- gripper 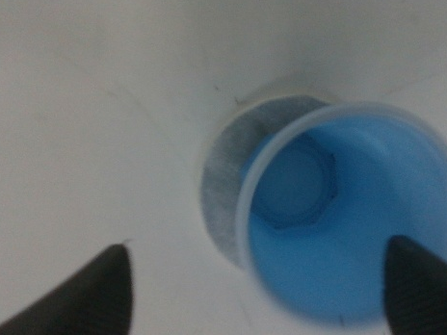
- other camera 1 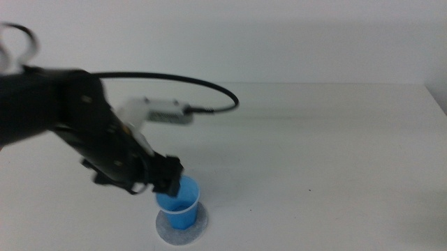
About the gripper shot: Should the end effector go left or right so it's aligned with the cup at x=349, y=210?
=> right
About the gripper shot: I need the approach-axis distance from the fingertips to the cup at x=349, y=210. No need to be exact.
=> 0.08 m
